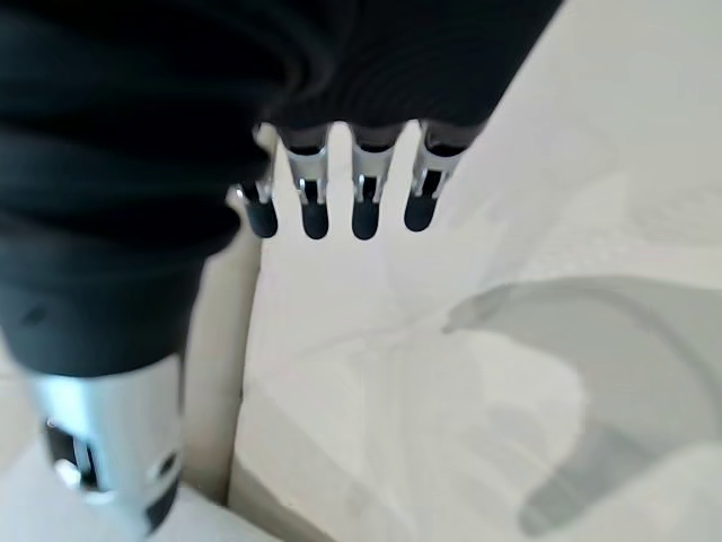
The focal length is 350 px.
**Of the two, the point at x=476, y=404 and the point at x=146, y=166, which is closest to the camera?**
The point at x=146, y=166.

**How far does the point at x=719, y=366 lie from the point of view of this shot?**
Roughly 15.4 centimetres.

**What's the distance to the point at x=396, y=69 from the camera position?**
Roughly 6.4 centimetres.

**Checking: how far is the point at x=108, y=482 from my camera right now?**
Roughly 6.7 centimetres.

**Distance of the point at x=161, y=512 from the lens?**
Roughly 7.8 centimetres.

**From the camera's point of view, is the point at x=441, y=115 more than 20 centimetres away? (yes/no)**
No.

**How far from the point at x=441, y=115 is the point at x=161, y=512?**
Roughly 10.5 centimetres.

